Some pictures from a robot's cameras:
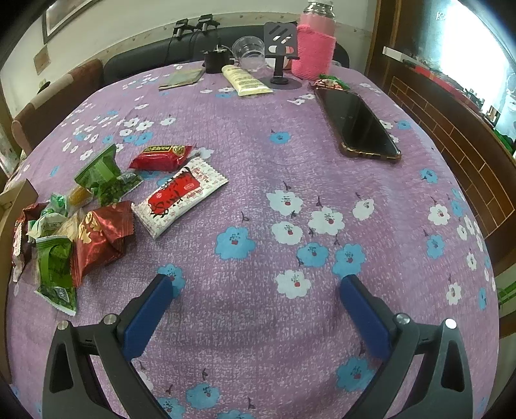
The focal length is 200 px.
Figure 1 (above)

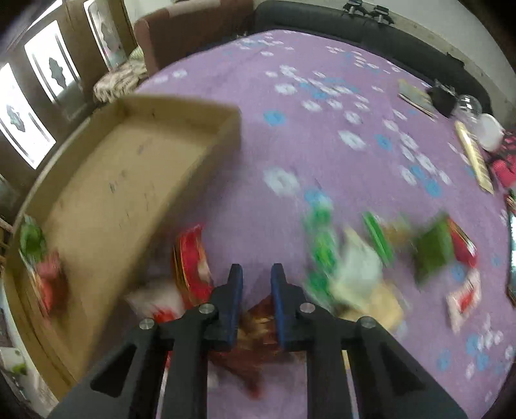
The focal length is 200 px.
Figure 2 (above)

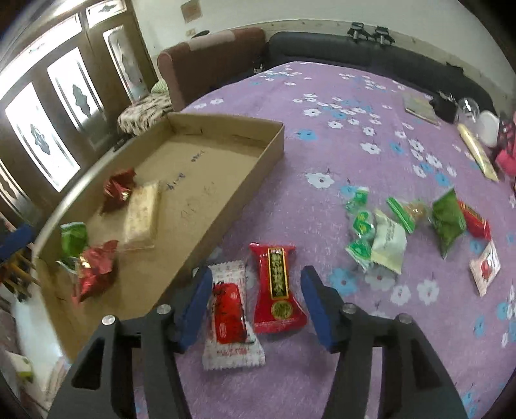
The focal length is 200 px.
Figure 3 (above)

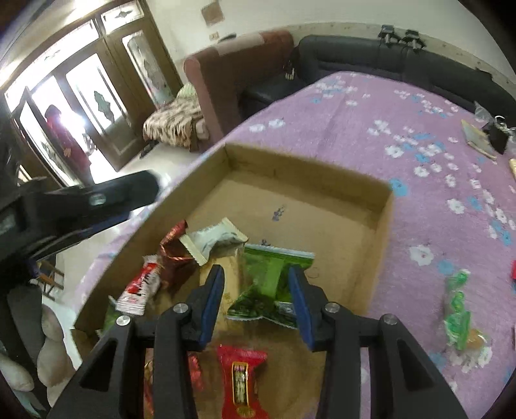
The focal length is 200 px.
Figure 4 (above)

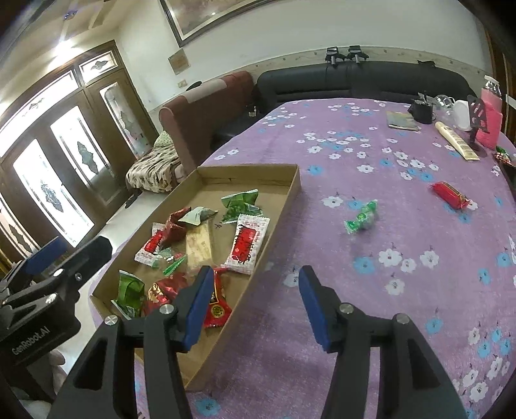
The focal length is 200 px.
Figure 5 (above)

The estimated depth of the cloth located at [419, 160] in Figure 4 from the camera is 19.6 centimeters.
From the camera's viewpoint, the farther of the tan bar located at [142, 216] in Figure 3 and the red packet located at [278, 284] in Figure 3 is the tan bar.
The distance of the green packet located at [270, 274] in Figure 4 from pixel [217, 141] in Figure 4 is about 143.8 centimeters.
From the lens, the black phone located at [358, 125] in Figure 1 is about 19.5 centimeters away.
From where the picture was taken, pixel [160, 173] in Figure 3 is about 23.0 centimeters away.
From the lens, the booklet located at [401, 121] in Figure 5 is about 35.8 centimeters away.
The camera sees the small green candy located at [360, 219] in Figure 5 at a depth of 20.2 centimeters.
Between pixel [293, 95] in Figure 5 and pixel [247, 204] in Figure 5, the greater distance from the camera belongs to pixel [293, 95] in Figure 5.
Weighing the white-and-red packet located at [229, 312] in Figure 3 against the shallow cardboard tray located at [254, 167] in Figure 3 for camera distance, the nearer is the white-and-red packet.
